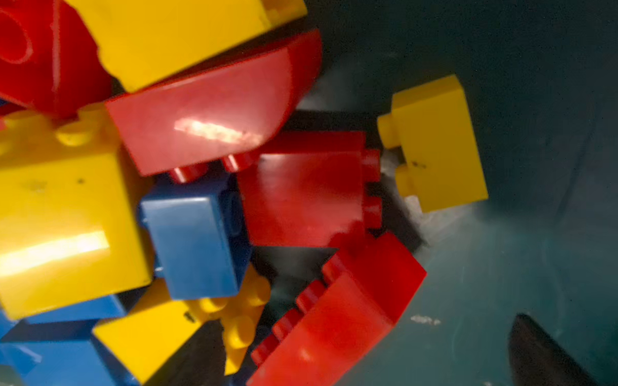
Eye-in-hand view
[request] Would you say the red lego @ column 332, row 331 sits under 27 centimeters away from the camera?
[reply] yep
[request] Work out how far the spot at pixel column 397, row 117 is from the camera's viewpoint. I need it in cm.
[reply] 9.0 centimeters
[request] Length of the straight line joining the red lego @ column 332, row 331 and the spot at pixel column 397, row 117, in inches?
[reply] 2.5 inches
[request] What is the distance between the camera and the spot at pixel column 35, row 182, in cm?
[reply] 9.5 centimeters
